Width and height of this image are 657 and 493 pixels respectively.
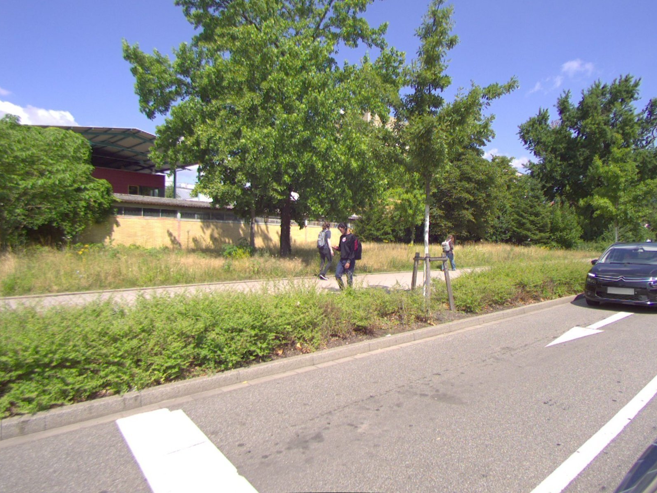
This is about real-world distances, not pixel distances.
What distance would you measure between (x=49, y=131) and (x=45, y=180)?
9.07 feet

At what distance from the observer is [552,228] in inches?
1491

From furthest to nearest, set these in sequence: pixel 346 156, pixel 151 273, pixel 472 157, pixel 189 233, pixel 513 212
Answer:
pixel 513 212
pixel 472 157
pixel 189 233
pixel 346 156
pixel 151 273

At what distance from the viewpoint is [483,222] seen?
32.9 metres

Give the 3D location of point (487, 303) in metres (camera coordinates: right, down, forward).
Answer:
(3.42, 1.18, 8.74)

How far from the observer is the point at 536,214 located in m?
38.1

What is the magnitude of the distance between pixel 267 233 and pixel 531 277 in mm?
21483

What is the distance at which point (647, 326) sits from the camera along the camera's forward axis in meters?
7.38

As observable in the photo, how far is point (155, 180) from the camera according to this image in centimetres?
4705

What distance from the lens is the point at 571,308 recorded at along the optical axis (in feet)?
31.3

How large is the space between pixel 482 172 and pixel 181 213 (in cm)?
2013

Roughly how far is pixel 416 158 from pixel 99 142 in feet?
140

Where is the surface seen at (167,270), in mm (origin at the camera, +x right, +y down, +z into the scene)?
(-4393, 635, 11224)

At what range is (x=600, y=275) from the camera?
9651mm

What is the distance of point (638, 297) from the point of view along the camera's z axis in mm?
9150

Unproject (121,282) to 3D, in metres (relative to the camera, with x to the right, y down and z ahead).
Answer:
(-5.09, 0.85, 10.14)

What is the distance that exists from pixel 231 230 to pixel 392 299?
21.2m

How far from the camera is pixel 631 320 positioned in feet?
26.0

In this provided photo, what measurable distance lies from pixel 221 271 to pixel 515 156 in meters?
43.6

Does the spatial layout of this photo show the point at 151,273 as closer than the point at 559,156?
Yes

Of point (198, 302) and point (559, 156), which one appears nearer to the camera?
point (198, 302)

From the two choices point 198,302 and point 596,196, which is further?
point 596,196

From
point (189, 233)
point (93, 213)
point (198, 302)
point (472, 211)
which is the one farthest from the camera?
point (472, 211)
